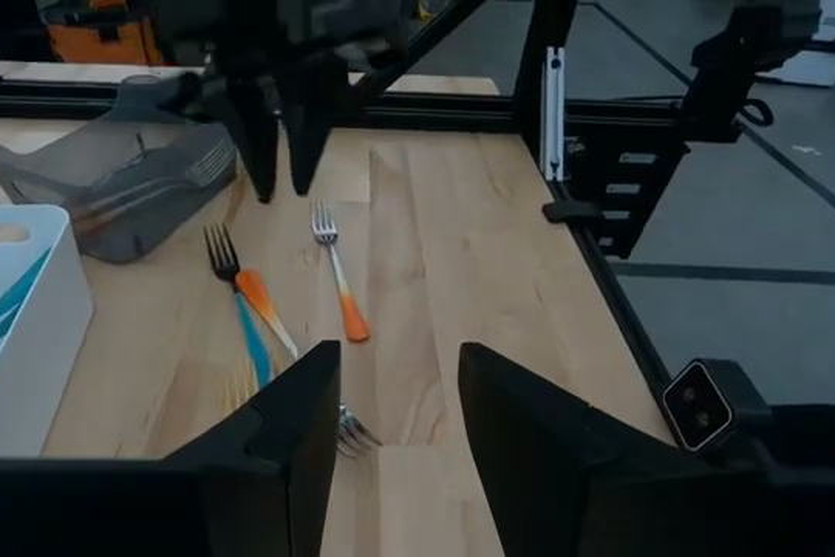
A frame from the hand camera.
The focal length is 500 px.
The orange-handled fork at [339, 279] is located 31.7 cm from the end effector's fingertips.
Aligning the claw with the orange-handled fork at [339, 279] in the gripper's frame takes 3.1 cm left and 8.7 cm down.
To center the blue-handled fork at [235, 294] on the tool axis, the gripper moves 11.4 cm left and 9.3 cm down.
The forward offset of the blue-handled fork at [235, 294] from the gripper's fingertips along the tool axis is 28.3 cm.
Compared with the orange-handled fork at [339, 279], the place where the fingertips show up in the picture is lower.
